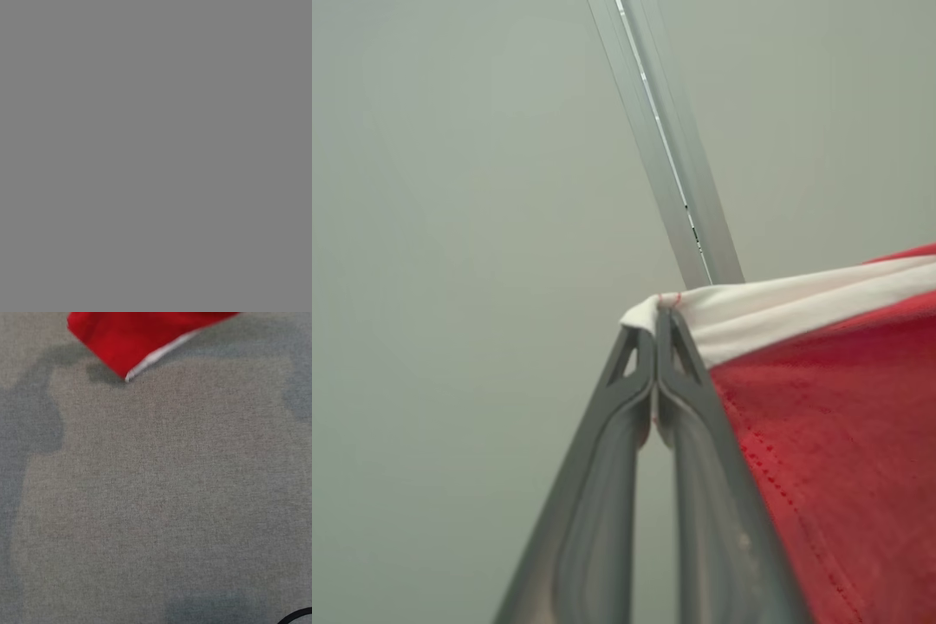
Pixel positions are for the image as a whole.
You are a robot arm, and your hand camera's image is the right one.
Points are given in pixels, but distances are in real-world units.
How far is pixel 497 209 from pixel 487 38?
0.171 metres

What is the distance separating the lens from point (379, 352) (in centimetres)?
44.8

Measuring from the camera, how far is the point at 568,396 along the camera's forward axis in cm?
47.8

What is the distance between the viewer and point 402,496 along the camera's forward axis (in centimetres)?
47.0

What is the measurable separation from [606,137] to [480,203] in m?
0.149

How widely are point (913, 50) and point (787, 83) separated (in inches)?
6.21

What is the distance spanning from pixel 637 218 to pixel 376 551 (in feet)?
1.536

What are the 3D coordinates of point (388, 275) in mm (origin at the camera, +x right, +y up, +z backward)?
(-239, 39, -440)

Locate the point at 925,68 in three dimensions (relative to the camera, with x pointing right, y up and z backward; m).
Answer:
(0.349, 0.282, -0.452)

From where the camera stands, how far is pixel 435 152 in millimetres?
429

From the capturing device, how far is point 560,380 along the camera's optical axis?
474 millimetres

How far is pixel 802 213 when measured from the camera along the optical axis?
47.6 cm

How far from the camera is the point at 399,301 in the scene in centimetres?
44.4

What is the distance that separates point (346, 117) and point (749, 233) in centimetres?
43.7

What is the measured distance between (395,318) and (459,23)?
306 mm

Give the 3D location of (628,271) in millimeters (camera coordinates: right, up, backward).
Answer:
(8, 46, -469)

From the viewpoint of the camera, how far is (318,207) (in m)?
0.423

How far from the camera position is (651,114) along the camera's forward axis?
1.491 ft
